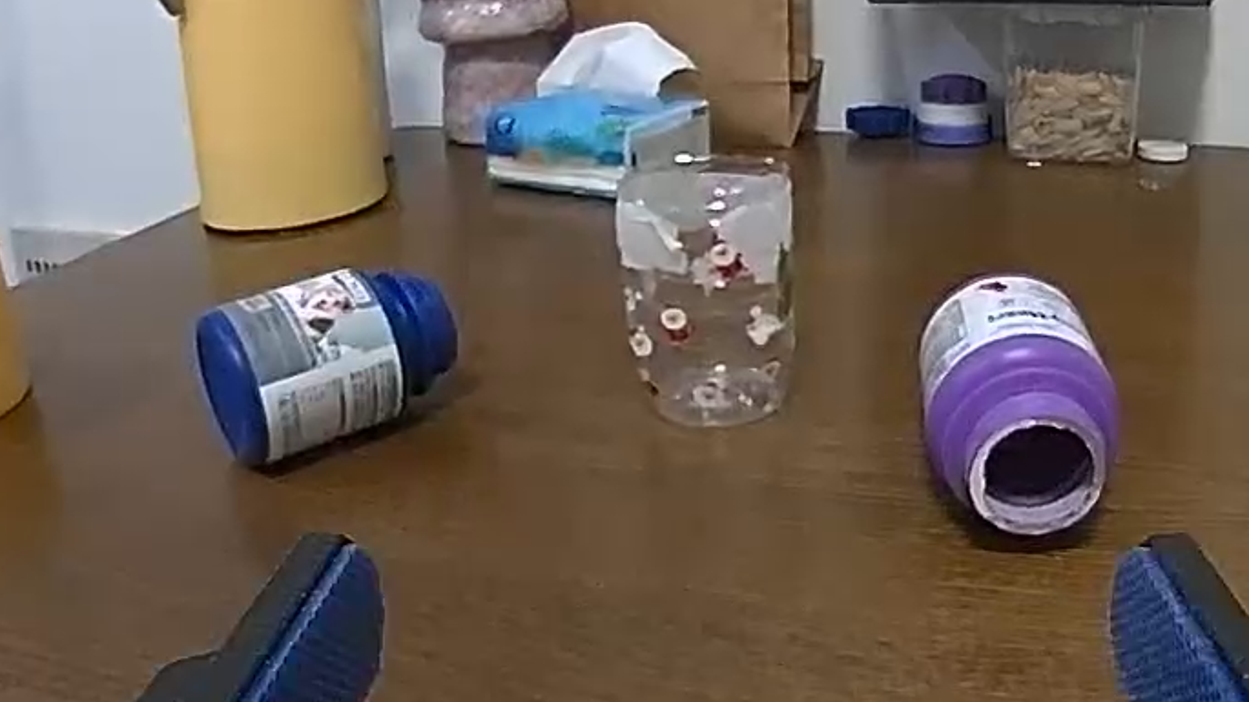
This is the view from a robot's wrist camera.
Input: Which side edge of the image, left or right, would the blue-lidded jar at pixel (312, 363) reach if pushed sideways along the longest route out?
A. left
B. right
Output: B
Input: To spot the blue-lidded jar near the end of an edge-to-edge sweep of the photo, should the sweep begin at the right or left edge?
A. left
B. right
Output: B
